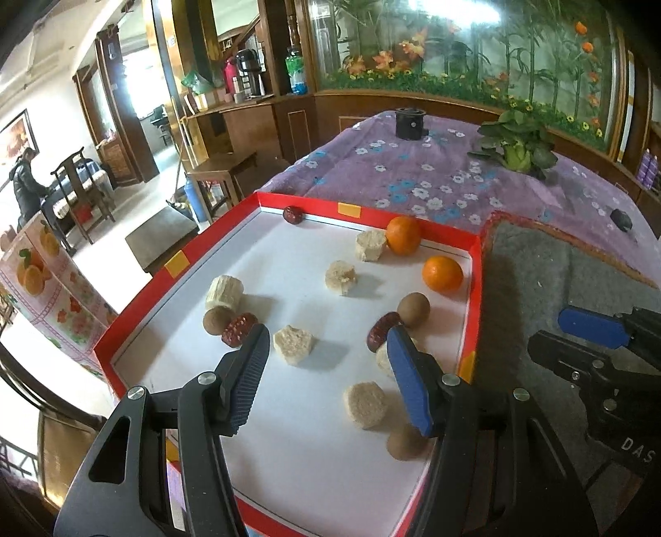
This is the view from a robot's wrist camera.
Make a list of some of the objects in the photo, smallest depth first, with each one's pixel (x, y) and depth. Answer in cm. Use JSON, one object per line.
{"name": "brown longan", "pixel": [405, 442], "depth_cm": 10.6}
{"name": "white tray with red border", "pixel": [298, 466], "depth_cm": 11.4}
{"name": "dried red date", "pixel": [376, 336], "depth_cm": 15.7}
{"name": "dried red date", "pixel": [234, 336], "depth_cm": 16.6}
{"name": "brown longan", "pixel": [215, 320], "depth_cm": 17.2}
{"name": "dried red date", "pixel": [294, 215], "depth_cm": 27.1}
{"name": "green leafy vegetable", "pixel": [519, 141], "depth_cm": 30.8}
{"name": "purple floral tablecloth", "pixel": [433, 177], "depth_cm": 34.2}
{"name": "black pot", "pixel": [409, 121], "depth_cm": 43.5}
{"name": "wooden stool", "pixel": [153, 244], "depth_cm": 78.1}
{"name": "wooden stool", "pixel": [222, 168], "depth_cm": 118.5}
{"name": "pink thermos", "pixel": [230, 70], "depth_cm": 130.2}

